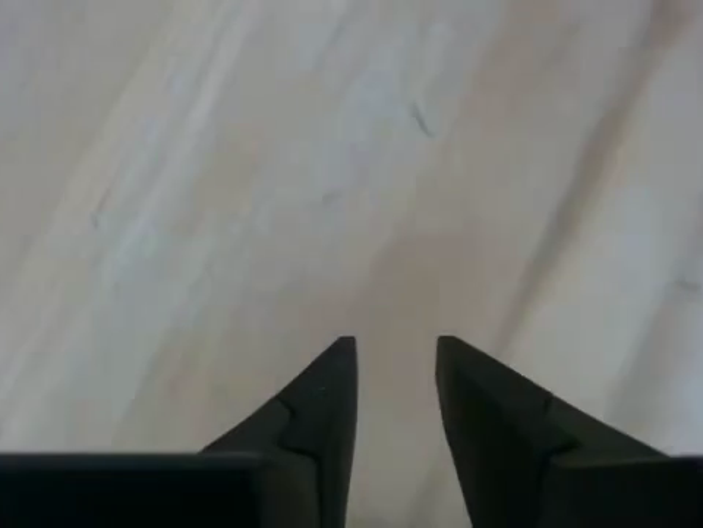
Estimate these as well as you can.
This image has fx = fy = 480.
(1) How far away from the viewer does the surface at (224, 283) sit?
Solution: 141mm
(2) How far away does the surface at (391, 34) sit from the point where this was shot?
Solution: 154mm
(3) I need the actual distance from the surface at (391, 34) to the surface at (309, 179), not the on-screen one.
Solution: 55mm
